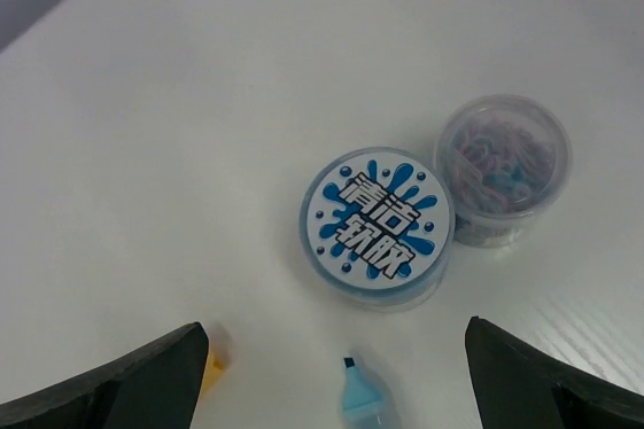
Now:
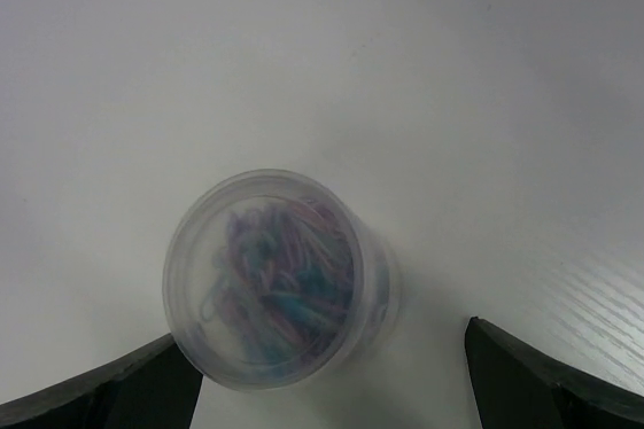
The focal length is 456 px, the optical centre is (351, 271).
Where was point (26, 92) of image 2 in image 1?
[249, 22]
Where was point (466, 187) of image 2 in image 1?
[587, 148]
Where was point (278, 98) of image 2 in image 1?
[462, 67]
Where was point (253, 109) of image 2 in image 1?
[442, 71]
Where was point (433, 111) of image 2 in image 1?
[570, 97]
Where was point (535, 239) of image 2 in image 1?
[627, 185]
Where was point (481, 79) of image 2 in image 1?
[604, 84]
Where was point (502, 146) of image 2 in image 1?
[613, 127]
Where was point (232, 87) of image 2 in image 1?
[427, 53]
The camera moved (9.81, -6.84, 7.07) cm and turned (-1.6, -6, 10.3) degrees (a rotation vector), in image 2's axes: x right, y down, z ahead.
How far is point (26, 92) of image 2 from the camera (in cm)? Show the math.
In image 1: (249, 22)
Lens distortion: small
Corrected for the turn = (249, 22) rotated by (1.6, 6, -10.3) degrees = (253, 29)
Parallax in x = 253 - 26 = 227 px
Pixels from centre = 253 - 351 = -98 px
Depth = (focal length · move right - pixels from centre · move ahead) / parallax = (456 · 9.81 - (-98) · 7.07) / 227 = (4473.36 - (-692.86)) / 227 = 5166.22 / 227 = 22.8 cm
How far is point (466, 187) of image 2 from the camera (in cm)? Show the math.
In image 1: (587, 148)
Lens distortion: small
Corrected for the turn = (587, 148) rotated by (1.6, 6, -10.3) degrees = (624, 79)
Parallax in x = 624 - 466 = 158 px
Pixels from centre = 624 - 351 = 273 px
Depth = (focal length · move right - pixels from centre · move ahead) / parallax = (456 · 9.81 - 273 · 7.07) / 158 = (4473.36 - 1930.11) / 158 = 2543.25 / 158 = 16.1 cm
